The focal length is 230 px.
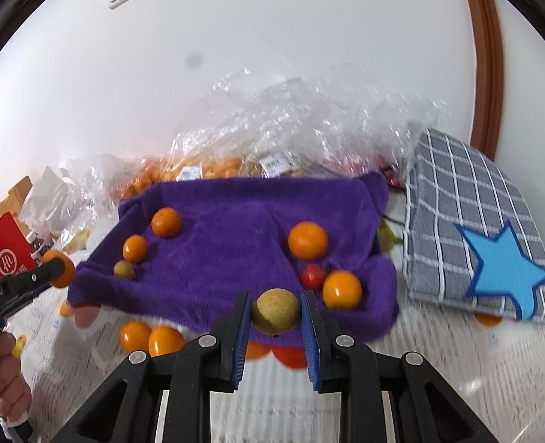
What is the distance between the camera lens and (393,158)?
0.947 ft

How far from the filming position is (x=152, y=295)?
0.17 m

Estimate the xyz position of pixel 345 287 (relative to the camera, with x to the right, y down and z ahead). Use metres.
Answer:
(0.057, 0.051, 0.169)

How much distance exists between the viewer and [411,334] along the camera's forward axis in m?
0.15

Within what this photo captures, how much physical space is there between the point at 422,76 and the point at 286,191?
400 millimetres

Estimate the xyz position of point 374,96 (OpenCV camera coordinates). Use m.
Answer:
(0.133, -0.169, 0.254)

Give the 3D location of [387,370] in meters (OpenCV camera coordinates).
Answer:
(0.039, 0.049, 0.059)

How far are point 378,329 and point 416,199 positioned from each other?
18.5cm

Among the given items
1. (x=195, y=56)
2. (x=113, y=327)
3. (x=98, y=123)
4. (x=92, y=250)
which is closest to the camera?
(x=113, y=327)

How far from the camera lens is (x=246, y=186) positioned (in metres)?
0.33

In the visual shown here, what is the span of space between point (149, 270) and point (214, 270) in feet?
0.28

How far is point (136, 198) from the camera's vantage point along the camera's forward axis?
0.32 meters

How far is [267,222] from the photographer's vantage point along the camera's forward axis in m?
0.28

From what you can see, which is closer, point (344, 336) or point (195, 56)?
point (344, 336)

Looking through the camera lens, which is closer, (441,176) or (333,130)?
(441,176)

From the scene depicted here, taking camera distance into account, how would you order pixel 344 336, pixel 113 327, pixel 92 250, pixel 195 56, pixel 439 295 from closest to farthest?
pixel 344 336, pixel 439 295, pixel 113 327, pixel 92 250, pixel 195 56

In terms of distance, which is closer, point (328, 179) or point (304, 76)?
point (328, 179)

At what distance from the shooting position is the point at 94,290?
20.1 cm

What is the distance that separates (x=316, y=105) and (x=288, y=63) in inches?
5.03

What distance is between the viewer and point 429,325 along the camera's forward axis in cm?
15.3

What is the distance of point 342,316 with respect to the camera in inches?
5.62

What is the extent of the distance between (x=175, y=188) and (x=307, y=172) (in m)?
0.21

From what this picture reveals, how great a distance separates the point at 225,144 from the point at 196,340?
388mm
